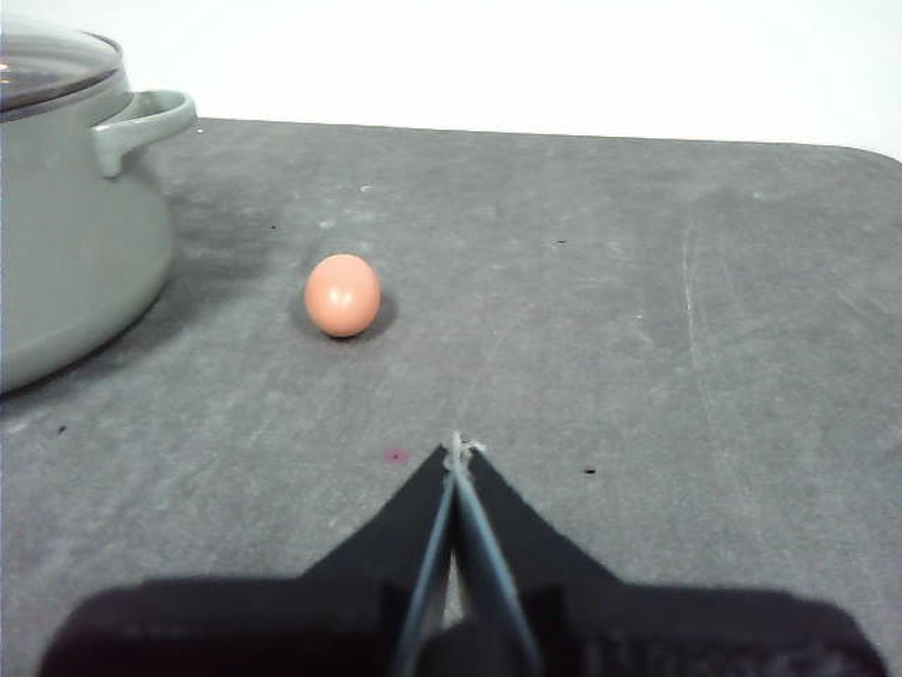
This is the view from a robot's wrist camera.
Query: How broad is the egg at <341, 294>?
Options: 2.9 cm | 4.3 cm | 6.5 cm | 2.0 cm
Result: 4.3 cm
Query: What distance is there between the pot at <71, 240> and the egg at <341, 294>?
Options: 12.8 cm | 2.7 cm | 28.0 cm | 5.9 cm
Result: 12.8 cm
Query: Could you estimate how far the egg at <341, 294> is from the camera?
Options: 15.9 cm | 35.0 cm
Result: 35.0 cm
